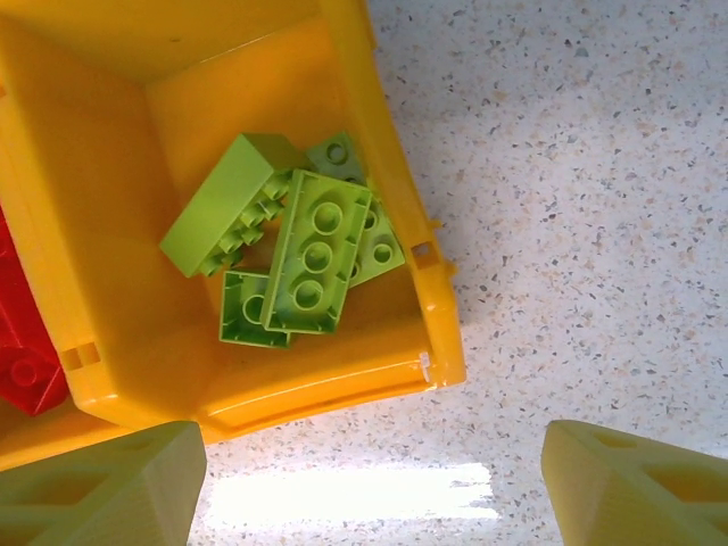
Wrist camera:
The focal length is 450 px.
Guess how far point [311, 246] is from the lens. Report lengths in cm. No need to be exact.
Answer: 17 cm
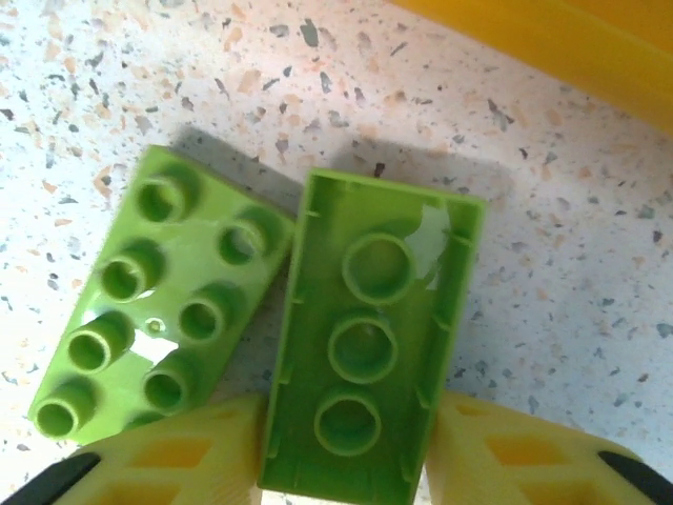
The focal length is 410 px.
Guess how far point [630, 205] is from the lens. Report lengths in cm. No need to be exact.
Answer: 8 cm
